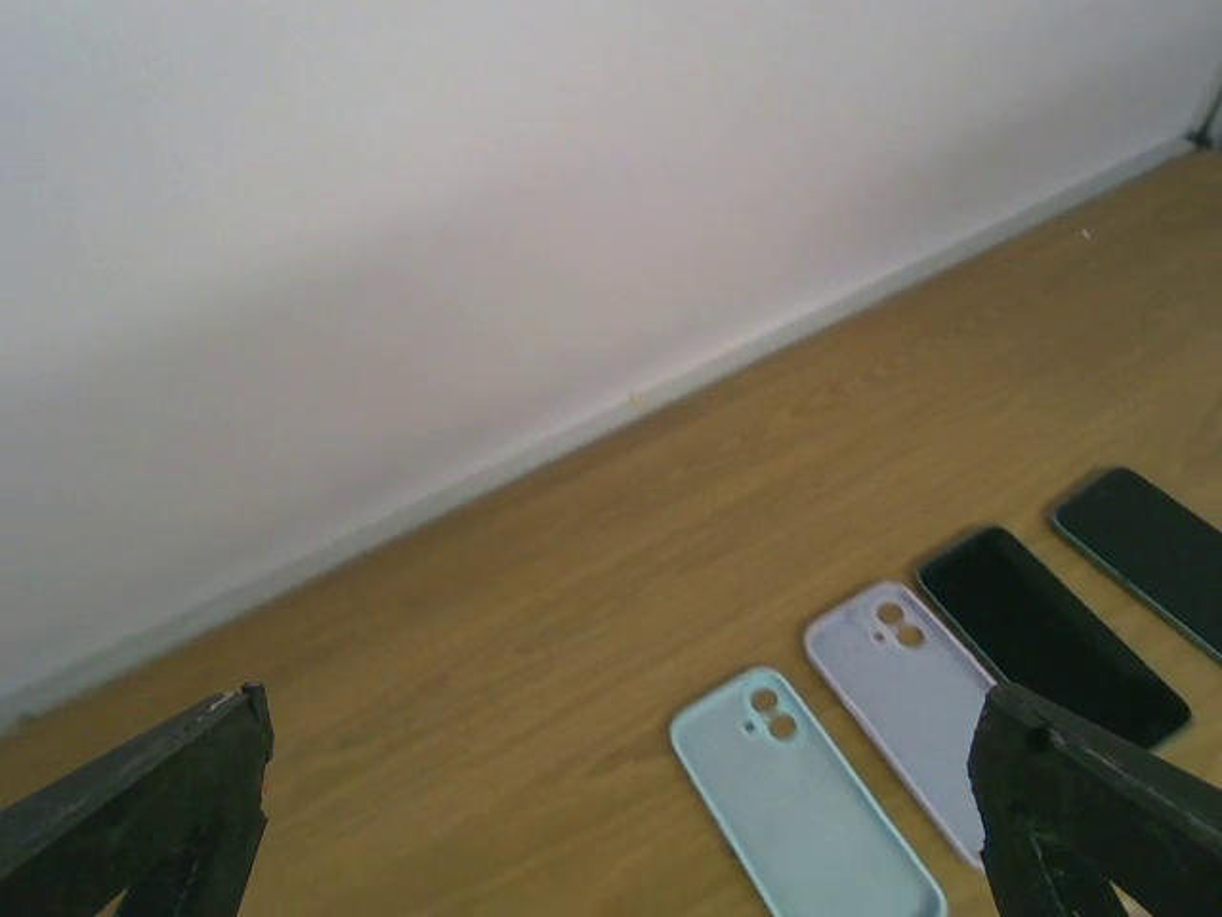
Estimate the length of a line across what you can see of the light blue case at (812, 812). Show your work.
Physical span ~ 7.6 cm
Endpoints: (743, 864), (857, 780)
Apparent span = sqrt((857 - 743)**2 + (864 - 780)**2) = 142 px
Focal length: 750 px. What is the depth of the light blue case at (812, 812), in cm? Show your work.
Distance = focal length * physical span / apparent span = 750 * 7.6 / 142 = 40.1 cm
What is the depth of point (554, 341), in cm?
53.0
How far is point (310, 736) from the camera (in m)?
0.462
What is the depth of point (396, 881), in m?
0.404
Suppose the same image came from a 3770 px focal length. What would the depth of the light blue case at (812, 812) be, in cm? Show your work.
Distance = focal length * physical span / apparent span = 3770 * 7.6 / 142 = 201.8 cm
